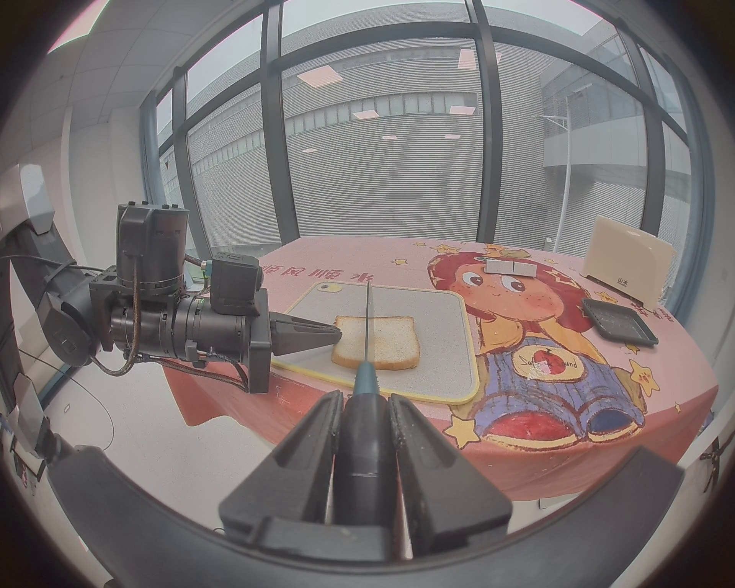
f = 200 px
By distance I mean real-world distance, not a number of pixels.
dist the point at [511, 175] to the point at [520, 434]?
about 133 cm
Please determine how far apart the point at [389, 329] and the point at [278, 212] are.
about 137 cm
How far does the camera sit from the point at [451, 312]?
about 26 cm
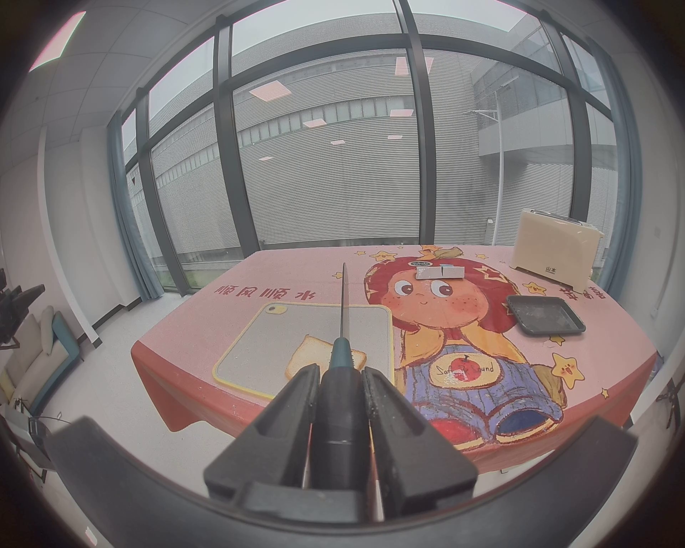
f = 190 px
dist the point at [462, 229] to the point at [382, 323]?
about 122 cm
Please determine how far apart the point at [481, 222] and the point at [367, 279] are.
about 120 cm
How far does the camera sit from the point at [382, 323]?
about 29 cm
